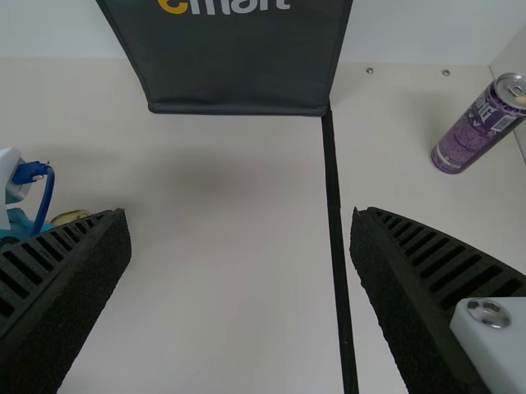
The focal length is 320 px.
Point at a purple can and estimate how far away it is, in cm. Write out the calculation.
Position in the image: (482, 123)
Edge pixels: (468, 108), (500, 140)
Span in pixels = sqrt((500 - 468)^2 + (140 - 108)^2) = 45 px
Physical span ≈ 5.7 cm
Distance from the camera = focal length * physical span / span in pixels = 320 * 5.7 / 45 = 40.5 cm
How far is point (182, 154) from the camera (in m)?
0.508
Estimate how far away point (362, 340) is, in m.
0.398
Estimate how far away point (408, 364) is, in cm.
7.4
